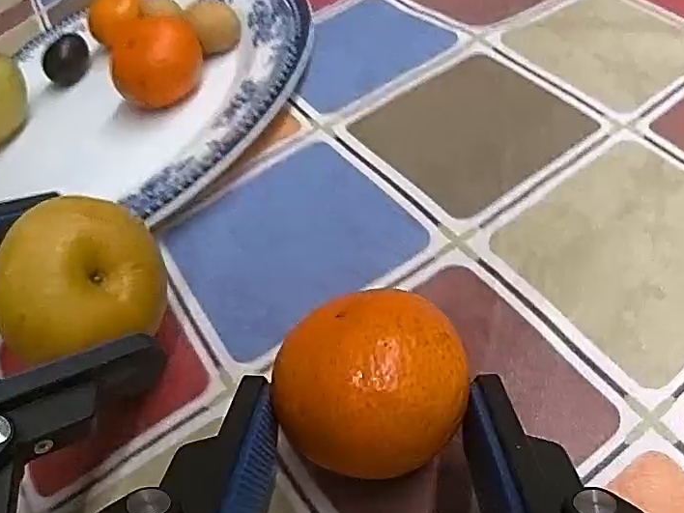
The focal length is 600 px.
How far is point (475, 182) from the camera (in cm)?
18.6
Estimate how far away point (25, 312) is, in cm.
12.5
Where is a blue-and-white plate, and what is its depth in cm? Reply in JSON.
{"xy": [83, 139], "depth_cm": 24.6}
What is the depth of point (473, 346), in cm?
15.2
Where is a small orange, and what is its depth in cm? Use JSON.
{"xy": [368, 384], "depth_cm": 10.6}
